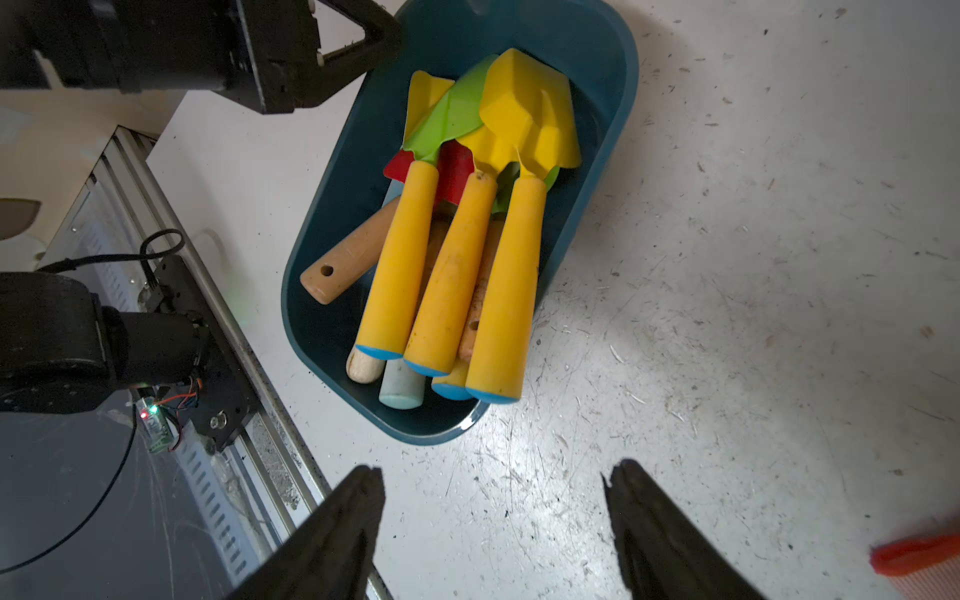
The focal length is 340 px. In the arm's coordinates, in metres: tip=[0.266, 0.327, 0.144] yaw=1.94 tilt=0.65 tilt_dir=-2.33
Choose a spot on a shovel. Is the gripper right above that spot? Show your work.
Shovel: pixel (528, 103)
Spot straight below the gripper: (552, 401)
Error right in the picture: about -0.002 m
Error up in the picture: about 0.157 m
Picture right, in the arm's axes = (cos(yaw), sin(yaw)) = (cos(1.94), sin(1.94)) = (-0.361, 0.933)
Picture up, in the arm's axes = (-sin(yaw), cos(yaw)) = (-0.933, -0.361)
Move = error right * picture right + error up * picture up = -0.002 * (-0.361, 0.933) + 0.157 * (-0.933, -0.361) = (-0.146, -0.059) m
Target = tip + move = (0.266, 0.327) + (-0.146, -0.059) = (0.120, 0.268) m
Length of the move = sqrt((-0.146)^2 + (-0.059)^2) = 0.157 m
Lined up (within 0.02 m)? 0.157 >= 0.02, so no
